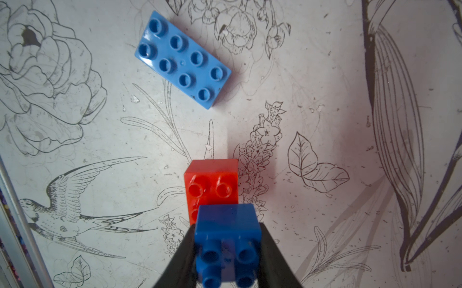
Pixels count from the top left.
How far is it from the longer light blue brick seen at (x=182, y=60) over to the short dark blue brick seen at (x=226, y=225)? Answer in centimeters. 10.3
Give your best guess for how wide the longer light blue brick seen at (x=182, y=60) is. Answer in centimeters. 3.2
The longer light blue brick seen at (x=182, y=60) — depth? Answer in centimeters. 11.5
